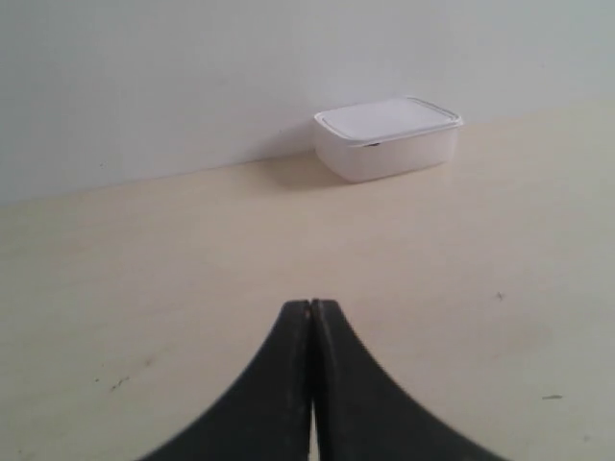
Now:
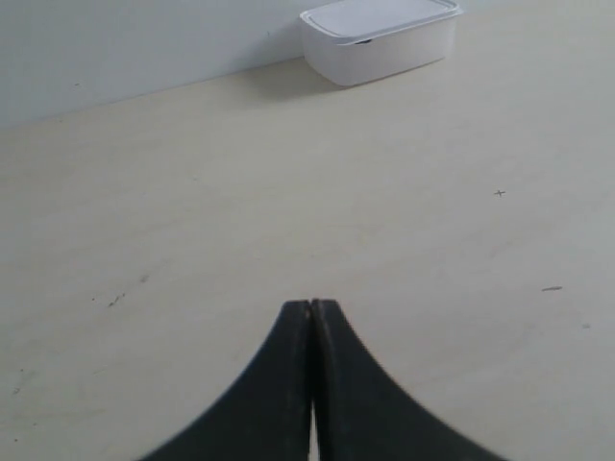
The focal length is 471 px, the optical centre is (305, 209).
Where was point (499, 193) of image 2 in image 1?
[499, 298]
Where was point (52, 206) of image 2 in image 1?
[64, 282]
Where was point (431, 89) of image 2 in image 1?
[434, 191]
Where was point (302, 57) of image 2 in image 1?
[313, 151]
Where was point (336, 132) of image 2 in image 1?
[343, 225]
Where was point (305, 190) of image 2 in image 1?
[311, 281]
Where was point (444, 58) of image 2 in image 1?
[446, 162]
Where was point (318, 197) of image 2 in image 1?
[324, 289]
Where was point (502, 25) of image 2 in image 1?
[499, 135]
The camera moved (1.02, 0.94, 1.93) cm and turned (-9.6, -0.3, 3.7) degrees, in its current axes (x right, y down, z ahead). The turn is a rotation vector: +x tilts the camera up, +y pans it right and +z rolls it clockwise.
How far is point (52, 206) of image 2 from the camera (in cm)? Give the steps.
Match in image 1: (64, 282)
Lens distortion: small
Without the rotation = (64, 282) rotated by (9.6, 0.3, -3.7) degrees = (73, 217)
Disparity in x = 73 - 52 = 21 px
Pixels from centre = 73 - 305 = -232 px
Depth = (focal length * move right - pixels from centre * move ahead) / disparity = (471 * 1.02 - (-232) * 1.93) / 21 = (480.42 - (-447.76)) / 21 = 928.18 / 21 = 44.2 cm
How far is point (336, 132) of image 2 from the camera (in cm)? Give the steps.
Match in image 1: (343, 225)
Lens distortion: small
Without the rotation = (343, 225) rotated by (9.6, 0.3, -3.7) degrees = (344, 143)
Disparity in y = 143 - 132 = 11 px
Pixels from centre = 143 - 209 = -66 px
Depth = (focal length * move down - pixels from centre * move ahead) / disparity = (471 * 0.94 - (-66) * 1.93) / 11 = (442.74 - (-127.38)) / 11 = 570.12 / 11 = 51.8 cm
